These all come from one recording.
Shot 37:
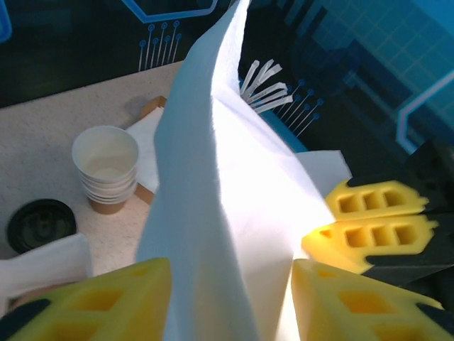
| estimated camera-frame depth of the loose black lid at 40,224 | 43.0 cm |
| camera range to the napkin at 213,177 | 9.4 cm |
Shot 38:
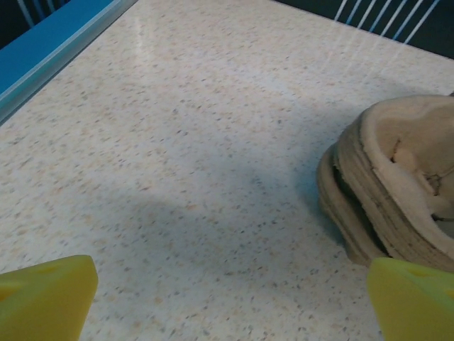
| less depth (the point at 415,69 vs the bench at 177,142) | the bench at 177,142 |
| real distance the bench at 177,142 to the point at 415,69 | 35.1 cm |
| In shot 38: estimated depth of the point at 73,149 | 22.4 cm |
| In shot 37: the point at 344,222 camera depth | 14.7 cm |
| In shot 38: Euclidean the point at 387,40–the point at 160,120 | 37.2 cm |
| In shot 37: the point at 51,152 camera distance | 53.4 cm |
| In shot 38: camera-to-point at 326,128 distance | 28.4 cm |
